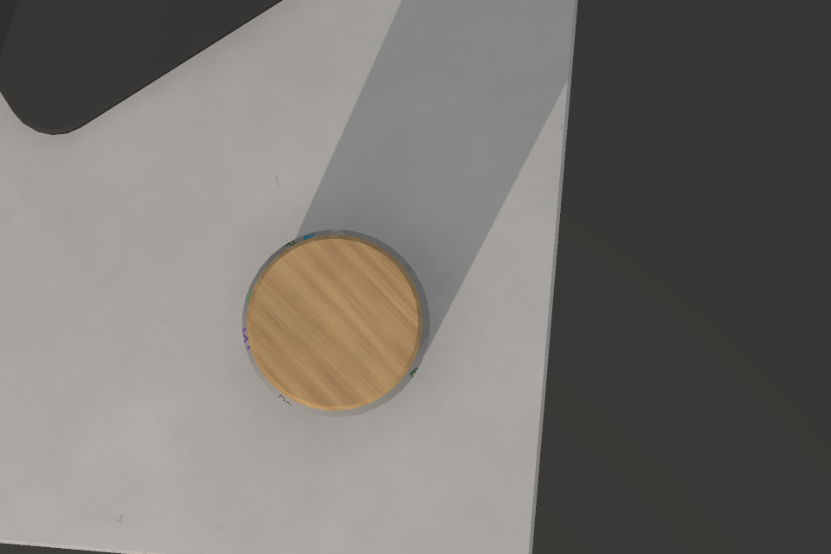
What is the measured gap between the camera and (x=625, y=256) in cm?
182.6

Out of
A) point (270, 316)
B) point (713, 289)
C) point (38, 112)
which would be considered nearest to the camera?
point (270, 316)

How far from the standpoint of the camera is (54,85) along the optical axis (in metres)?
1.12

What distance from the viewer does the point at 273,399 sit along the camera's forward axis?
1120 millimetres

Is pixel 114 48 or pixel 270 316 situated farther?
pixel 114 48

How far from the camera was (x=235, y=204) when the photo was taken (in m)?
1.12

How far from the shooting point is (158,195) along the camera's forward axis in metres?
1.12

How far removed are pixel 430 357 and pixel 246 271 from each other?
0.11 metres

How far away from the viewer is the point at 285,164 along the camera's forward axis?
1.12m

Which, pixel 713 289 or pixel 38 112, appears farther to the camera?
pixel 713 289

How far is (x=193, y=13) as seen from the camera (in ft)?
3.67

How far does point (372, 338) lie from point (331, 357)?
0.069 ft

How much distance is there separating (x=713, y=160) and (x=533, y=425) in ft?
2.49

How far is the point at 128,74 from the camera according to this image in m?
1.12

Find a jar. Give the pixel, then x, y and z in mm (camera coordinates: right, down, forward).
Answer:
(336,323), at (-37, 21, 969)

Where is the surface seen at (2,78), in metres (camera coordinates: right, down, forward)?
(-0.220, -0.106, 1.117)

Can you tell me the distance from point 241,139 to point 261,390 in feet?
0.44

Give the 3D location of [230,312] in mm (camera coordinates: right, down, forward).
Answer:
(-99, 19, 1122)
